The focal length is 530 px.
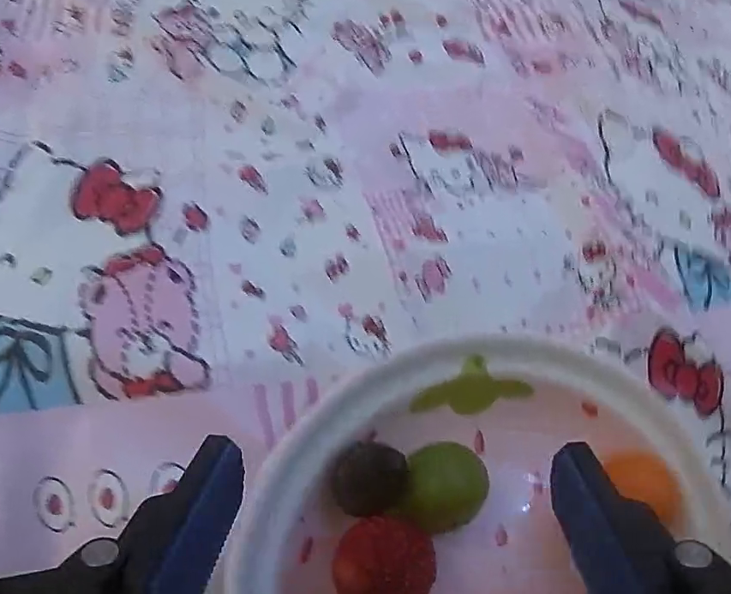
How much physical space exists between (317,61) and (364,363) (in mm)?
189

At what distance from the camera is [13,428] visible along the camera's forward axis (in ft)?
0.48

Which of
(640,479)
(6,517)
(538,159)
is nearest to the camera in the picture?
(6,517)

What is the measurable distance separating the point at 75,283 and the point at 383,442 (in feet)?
0.42

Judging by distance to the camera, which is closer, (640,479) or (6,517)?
(6,517)

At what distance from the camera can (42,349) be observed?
15.8cm

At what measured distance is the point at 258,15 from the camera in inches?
11.54

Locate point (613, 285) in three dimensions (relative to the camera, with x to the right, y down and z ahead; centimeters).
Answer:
(11.4, -0.6, 22.5)

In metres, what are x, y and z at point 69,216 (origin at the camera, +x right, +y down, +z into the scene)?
(-0.126, -0.035, 0.199)

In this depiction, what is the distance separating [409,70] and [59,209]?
205mm

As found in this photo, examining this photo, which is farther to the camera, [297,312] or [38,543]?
[297,312]

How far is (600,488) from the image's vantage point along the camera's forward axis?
91 mm

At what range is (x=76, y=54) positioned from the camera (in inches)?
9.45

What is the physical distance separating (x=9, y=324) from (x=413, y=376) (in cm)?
15.0

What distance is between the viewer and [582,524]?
0.09 meters

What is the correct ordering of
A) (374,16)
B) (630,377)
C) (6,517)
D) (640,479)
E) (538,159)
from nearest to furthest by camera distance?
(6,517) < (640,479) < (630,377) < (538,159) < (374,16)

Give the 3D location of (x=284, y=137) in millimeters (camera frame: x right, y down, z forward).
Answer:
(-40, -77, 245)

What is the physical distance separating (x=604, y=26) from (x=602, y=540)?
0.41 metres

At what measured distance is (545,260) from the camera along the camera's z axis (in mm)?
231

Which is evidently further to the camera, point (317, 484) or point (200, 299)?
point (200, 299)

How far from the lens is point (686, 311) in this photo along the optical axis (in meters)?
0.22

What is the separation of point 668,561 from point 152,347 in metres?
0.16

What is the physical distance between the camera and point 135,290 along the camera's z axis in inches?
7.10
